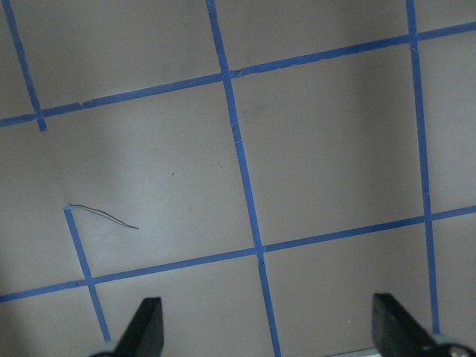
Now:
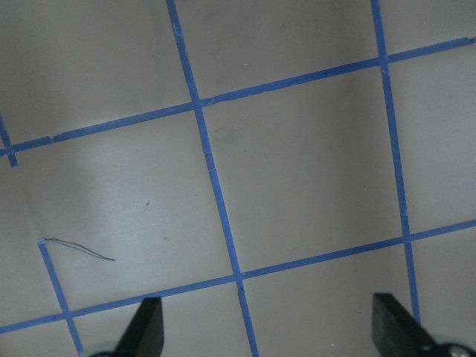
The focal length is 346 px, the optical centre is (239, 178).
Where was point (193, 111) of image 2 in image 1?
[221, 82]
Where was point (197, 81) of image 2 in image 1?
[227, 52]
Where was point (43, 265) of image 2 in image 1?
[68, 231]
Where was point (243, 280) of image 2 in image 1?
[264, 253]
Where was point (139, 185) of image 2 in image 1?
[165, 155]
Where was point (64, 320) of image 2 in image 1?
[86, 287]
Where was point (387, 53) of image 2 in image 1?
[417, 31]
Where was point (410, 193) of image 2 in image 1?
[434, 172]
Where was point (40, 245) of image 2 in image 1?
[65, 210]
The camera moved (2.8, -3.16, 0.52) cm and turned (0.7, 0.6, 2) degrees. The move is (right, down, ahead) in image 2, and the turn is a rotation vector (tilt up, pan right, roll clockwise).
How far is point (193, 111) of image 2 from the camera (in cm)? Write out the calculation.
Same point in image 1: (221, 82)
Lens distortion: small
With the camera's turn undone = (221, 82) rotated by (-0.7, -0.6, -2) degrees = (214, 87)
Disparity in y = 87 - 111 = -24 px
Pixels from centre = 87 - 178 = -91 px
Depth = (focal length * move down - pixels from centre * move ahead) / disparity = (346 * (-3.16) - (-91) * 0.52) / (-24) = (-1093.36 - (-47.32)) / (-24) = -1046.04 / (-24) = 43.6 cm
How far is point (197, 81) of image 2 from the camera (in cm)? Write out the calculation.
Same point in image 1: (227, 52)
Lens distortion: small
With the camera's turn undone = (227, 52) rotated by (-0.7, -0.6, -2) degrees = (219, 57)
Disparity in y = 57 - 81 = -24 px
Pixels from centre = 57 - 178 = -121 px
Depth = (focal length * move down - pixels from centre * move ahead) / disparity = (346 * (-3.16) - (-121) * 0.52) / (-24) = (-1093.36 - (-62.92)) / (-24) = -1030.44 / (-24) = 42.9 cm
